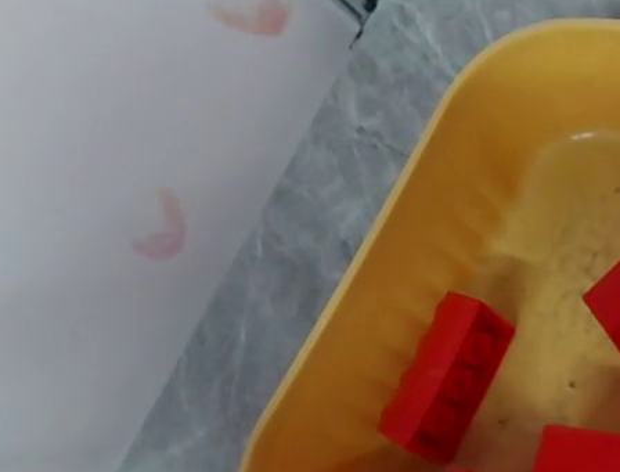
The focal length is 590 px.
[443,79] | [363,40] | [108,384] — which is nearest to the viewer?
[443,79]

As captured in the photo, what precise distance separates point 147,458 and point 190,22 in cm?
33.4

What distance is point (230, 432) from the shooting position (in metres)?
0.338

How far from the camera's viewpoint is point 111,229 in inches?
17.50

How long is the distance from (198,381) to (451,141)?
0.243 meters

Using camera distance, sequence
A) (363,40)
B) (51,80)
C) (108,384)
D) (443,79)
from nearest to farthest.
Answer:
(443,79)
(51,80)
(363,40)
(108,384)

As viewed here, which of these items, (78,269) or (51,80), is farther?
(78,269)

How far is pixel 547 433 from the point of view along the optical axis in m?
0.173

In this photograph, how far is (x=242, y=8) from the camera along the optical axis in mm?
458

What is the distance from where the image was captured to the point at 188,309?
497 mm

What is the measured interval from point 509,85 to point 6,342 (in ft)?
1.315

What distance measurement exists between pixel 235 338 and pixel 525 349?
0.205m

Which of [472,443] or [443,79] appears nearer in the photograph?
[472,443]

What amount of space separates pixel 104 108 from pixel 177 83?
6.3 cm

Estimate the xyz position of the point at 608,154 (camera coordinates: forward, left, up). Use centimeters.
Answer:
(23.4, -13.5, 3.6)

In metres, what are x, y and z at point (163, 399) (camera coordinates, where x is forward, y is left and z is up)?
(0.405, 0.104, -0.119)

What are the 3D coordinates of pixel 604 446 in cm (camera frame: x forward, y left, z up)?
(15.7, -9.5, -6.5)

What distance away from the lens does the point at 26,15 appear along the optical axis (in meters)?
0.371

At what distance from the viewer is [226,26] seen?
0.456 m

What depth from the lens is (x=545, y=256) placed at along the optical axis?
242 millimetres

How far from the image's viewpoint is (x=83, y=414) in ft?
1.510

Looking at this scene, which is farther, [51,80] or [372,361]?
[51,80]

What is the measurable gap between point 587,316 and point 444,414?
70 mm
